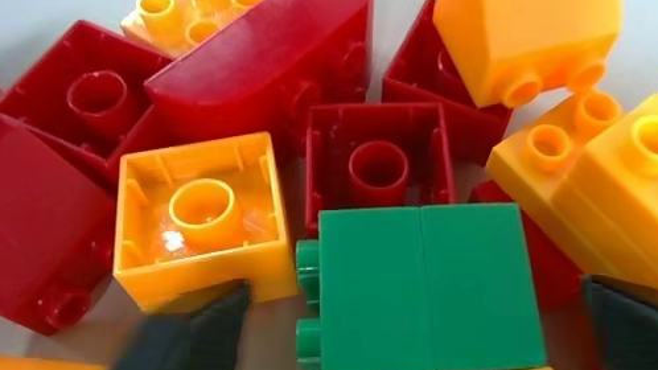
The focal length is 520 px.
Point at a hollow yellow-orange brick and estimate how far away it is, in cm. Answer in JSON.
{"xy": [529, 4], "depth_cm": 9.6}
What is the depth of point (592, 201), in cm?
9.8
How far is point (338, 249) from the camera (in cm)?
9.7
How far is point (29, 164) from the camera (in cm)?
10.5
